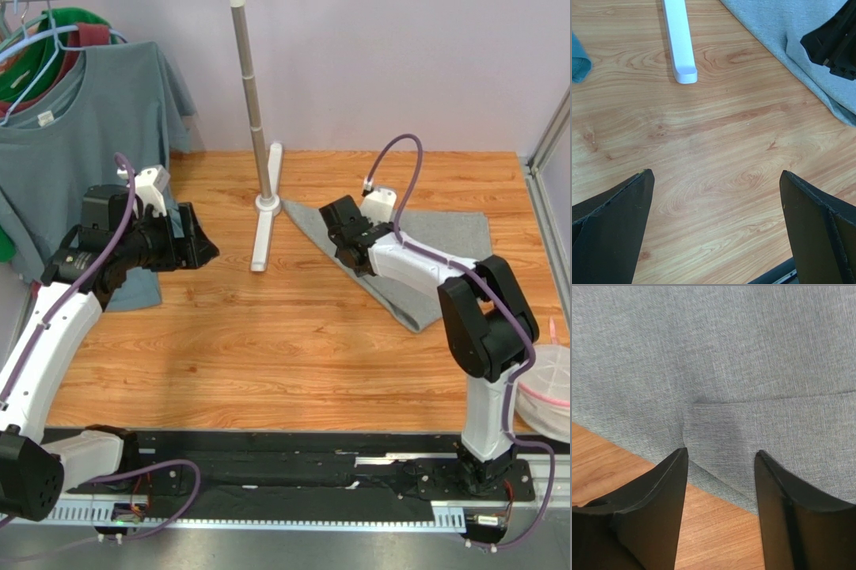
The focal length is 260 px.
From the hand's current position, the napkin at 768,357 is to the right.
